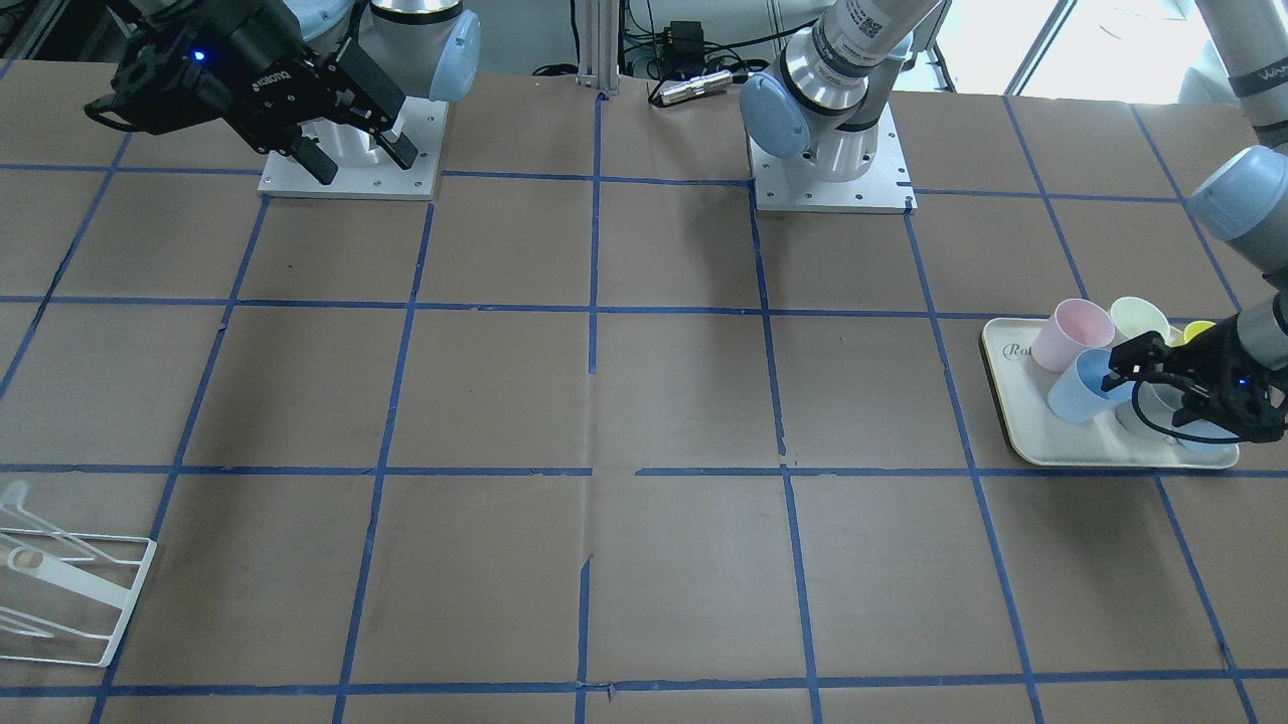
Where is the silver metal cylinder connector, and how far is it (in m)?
(716, 82), 1.199 m
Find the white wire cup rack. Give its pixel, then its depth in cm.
(114, 566), 77.0 cm
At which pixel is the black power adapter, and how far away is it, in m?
(686, 37), 2.275 m
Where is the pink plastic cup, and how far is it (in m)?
(1076, 326), 0.934 m
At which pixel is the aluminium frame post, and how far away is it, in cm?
(598, 19), 108.8 cm
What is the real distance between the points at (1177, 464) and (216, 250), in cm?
131.9
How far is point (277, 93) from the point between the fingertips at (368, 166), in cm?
8.7
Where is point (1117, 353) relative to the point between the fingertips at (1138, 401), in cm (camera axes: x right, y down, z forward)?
-5.3, -5.7, -4.1
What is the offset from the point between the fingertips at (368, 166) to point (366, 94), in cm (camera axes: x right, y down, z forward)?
3.4, -2.5, -9.0
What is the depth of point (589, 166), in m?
1.099
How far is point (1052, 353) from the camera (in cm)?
91.9
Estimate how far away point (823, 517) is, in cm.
83.7
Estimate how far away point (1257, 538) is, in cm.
84.8
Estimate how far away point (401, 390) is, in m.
0.897
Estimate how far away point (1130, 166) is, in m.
1.159
